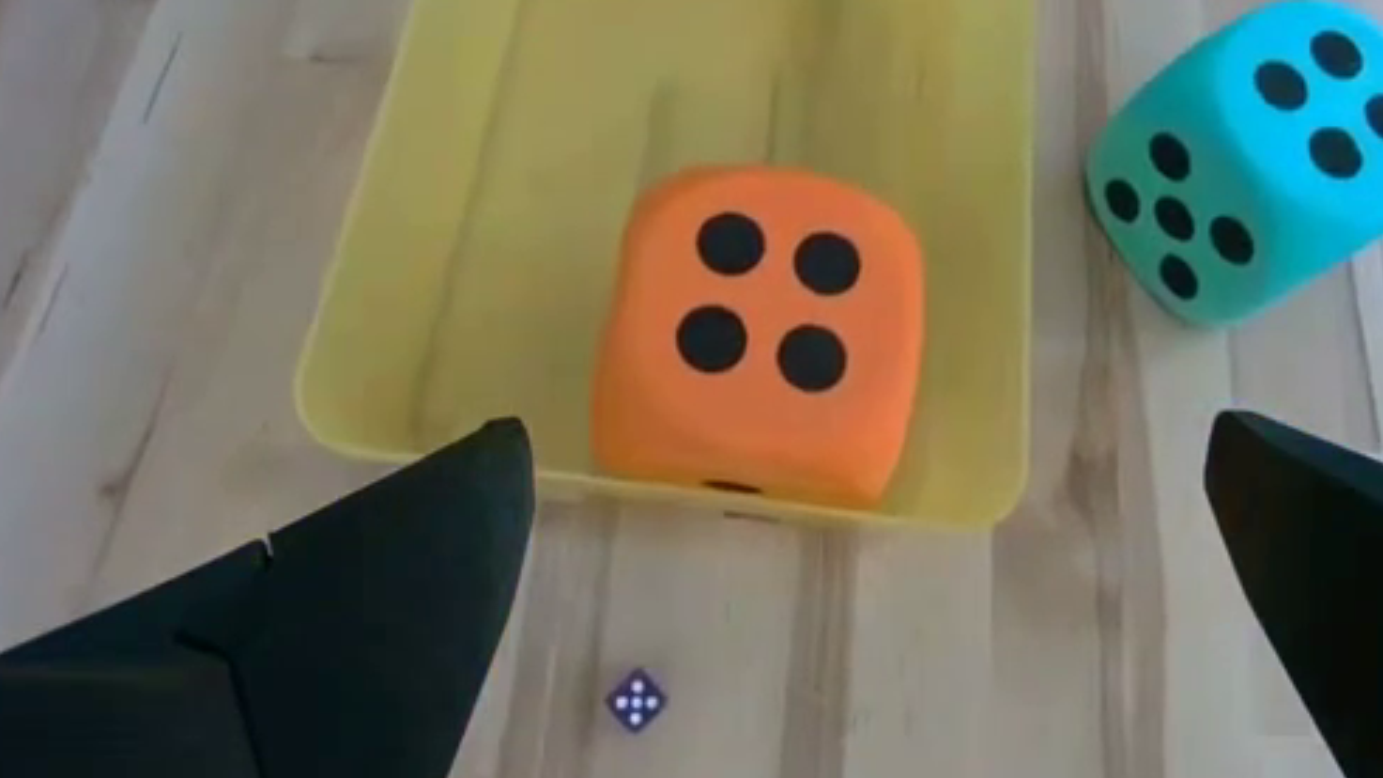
From the image, the width of the orange-red die near x=753, y=339 is estimated at 8 cm.
The tiny purple die near x=637, y=706 lies at roughly 27 cm from the camera.
Of the teal die near x=1266, y=159 and the orange-red die near x=753, y=339, the shallower in depth is the orange-red die.
